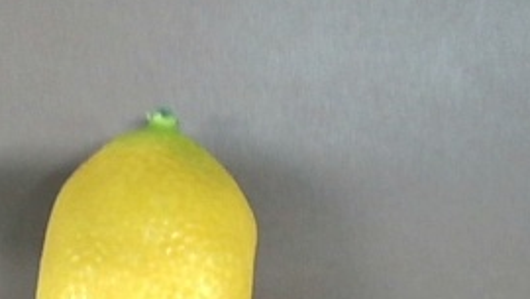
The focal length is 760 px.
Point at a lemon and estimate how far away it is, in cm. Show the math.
Position in the image: (150, 242)
Endpoints: (39, 276), (253, 290)
Size in the image = sqrt((253 - 39)**2 + (290 - 276)**2) = 214 px
Actual size ~ 5.5 cm
Distance from the camera = focal length * actual size / size in the image = 760 * 5.5 / 214 = 19.5 cm
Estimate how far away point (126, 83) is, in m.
0.233
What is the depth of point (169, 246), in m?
0.189
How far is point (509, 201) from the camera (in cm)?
23.2
